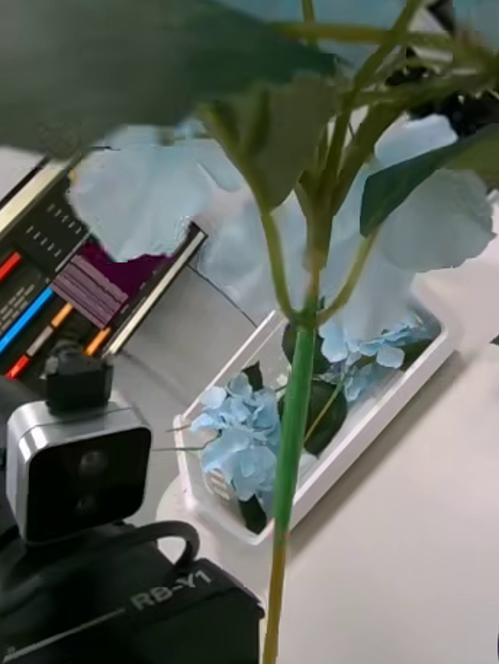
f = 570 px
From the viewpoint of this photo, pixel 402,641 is 0.477 m away.
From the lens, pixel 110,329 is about 2.067 m away.
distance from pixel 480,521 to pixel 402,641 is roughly 0.118 m
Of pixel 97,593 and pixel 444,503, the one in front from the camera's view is pixel 97,593.
